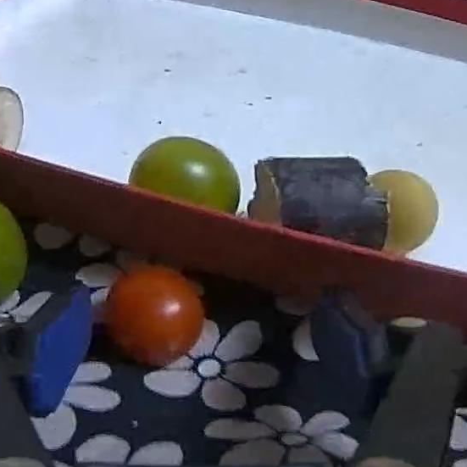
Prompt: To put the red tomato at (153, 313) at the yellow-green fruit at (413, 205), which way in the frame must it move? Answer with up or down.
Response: up

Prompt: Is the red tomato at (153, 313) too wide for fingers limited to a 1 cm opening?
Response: yes

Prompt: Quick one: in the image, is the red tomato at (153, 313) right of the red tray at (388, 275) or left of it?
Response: left

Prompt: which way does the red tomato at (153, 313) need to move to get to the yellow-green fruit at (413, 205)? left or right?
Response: right

